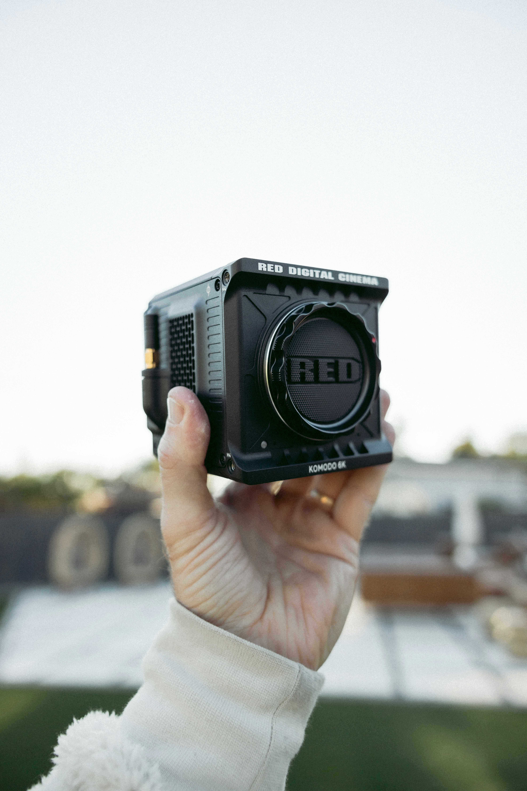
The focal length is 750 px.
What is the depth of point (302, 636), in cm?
36.1
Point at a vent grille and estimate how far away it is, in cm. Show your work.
Location: (182, 352)
Opposite edges: (181, 315), (183, 387)
Apparent size = sqrt((183 - 181)^2 + (387 - 315)^2) = 72 px
Real size ≈ 3.6 cm
Distance = focal length * real size / apparent size = 750 * 3.6 / 72 = 37.5 cm
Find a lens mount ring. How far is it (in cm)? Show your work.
Location: (316, 372)
Opposite edges: (319, 439), (322, 303)
Apparent size = sqrt((322 - 319)^2 + (439 - 303)^2) = 136 px
Real size ≈ 6.6 cm
Distance = focal length * real size / apparent size = 750 * 6.6 / 136 = 36.4 cm
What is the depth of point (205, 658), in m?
0.340
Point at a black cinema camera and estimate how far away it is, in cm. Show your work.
Location: (273, 367)
Opposite edges: (145, 315), (380, 417)
Apparent size = sqrt((380 - 145)^2 + (417 - 315)^2) = 256 px
Real size ≈ 12.3 cm
Distance = focal length * real size / apparent size = 750 * 12.3 / 256 = 36.0 cm
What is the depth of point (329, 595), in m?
0.377
